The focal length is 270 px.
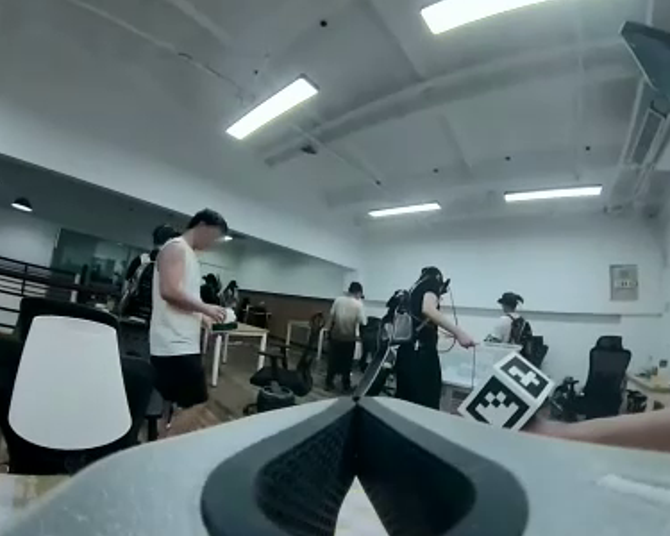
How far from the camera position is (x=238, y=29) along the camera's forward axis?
210.5 centimetres

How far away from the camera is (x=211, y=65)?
2545 millimetres

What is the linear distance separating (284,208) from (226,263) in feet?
7.779

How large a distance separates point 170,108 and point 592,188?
17.591 feet

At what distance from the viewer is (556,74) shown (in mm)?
1690

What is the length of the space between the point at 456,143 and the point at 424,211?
75.01 inches

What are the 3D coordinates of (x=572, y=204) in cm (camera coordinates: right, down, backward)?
(371.5, -101.3, -328.6)

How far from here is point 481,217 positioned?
4.378m

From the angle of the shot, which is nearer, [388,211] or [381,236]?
[388,211]

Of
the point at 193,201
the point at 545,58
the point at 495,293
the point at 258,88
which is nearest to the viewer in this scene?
the point at 545,58

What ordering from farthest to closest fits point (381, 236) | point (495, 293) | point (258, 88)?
point (381, 236), point (495, 293), point (258, 88)

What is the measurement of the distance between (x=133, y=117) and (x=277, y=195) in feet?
7.835

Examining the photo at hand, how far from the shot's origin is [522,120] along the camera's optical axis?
2.428 m

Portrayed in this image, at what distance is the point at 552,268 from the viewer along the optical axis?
141.08 inches

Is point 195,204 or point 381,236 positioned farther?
point 381,236

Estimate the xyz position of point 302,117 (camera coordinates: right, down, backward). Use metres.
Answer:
(-0.438, -1.949, -3.233)

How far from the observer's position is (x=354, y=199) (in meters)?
4.836

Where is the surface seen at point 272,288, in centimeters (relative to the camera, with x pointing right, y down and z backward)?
(-134.7, 44.1, -576.6)

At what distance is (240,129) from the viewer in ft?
8.024

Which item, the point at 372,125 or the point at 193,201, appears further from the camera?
the point at 193,201

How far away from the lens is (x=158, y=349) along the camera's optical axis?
141.5cm

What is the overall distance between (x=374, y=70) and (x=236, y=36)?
1.459 m

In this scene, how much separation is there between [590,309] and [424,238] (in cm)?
317.4
